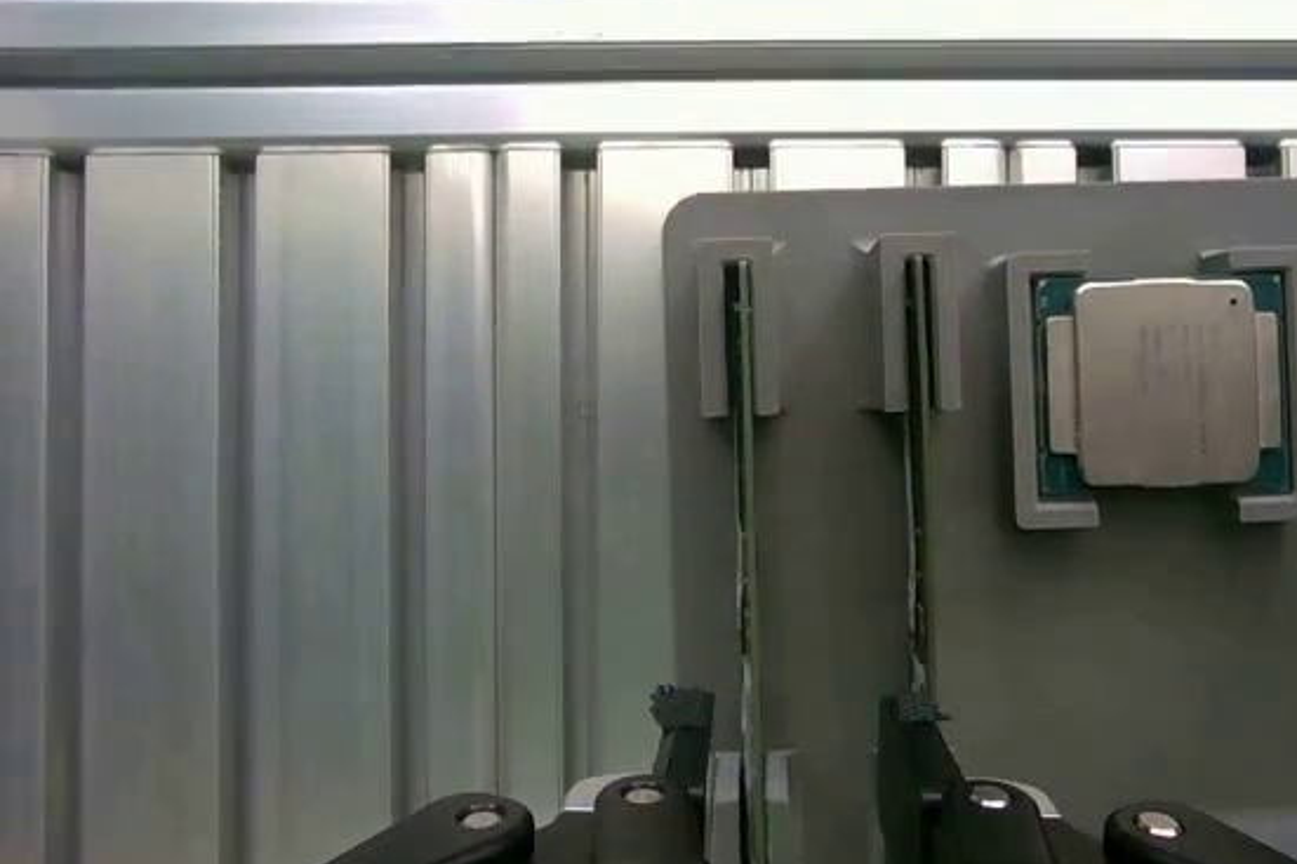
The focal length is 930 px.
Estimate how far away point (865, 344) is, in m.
0.206
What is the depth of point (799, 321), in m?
0.206
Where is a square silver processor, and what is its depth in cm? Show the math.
Pixel: (1164, 349)
Opposite edges: (1160, 282), (1168, 487)
Apparent size = √((1168 − 1160)² + (487 − 282)²) = 205 px
Real size ≈ 4.3 cm
Distance from the camera = focal length × real size / apparent size = 930 × 4.3 / 205 = 19.5 cm
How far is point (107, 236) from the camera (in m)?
0.213
